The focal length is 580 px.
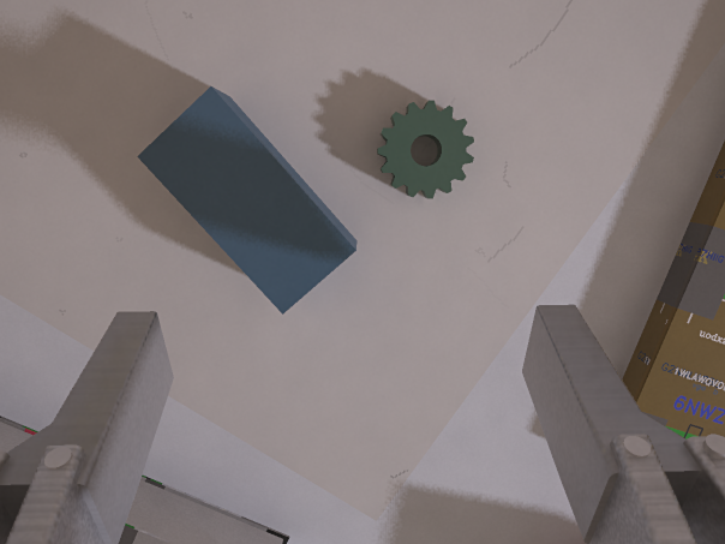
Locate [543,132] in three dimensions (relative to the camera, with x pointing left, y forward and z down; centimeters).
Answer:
(-6.1, 19.7, -4.7)

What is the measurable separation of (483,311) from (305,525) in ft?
0.352

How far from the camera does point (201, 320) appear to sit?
8.21 inches

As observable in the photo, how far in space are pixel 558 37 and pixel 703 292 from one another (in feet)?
0.320

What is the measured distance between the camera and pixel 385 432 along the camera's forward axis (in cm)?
21.6

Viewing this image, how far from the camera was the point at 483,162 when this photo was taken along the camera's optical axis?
0.653 ft

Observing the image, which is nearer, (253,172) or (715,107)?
(253,172)

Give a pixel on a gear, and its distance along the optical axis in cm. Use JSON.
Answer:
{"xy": [443, 141], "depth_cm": 18.7}

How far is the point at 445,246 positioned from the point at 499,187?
0.027 meters

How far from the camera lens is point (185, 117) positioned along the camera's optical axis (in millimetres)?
172

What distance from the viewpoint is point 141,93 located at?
19.5 cm

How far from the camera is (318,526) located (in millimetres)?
223

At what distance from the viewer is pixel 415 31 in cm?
19.2

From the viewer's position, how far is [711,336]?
0.197 m

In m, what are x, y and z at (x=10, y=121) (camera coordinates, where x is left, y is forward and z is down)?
(0.120, 0.196, -0.051)

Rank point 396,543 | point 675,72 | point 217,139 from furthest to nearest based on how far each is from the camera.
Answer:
point 396,543 > point 675,72 > point 217,139

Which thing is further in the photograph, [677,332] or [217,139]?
[677,332]

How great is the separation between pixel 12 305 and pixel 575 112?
209 mm

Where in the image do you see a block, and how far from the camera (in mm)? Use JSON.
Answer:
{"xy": [249, 198], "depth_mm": 176}
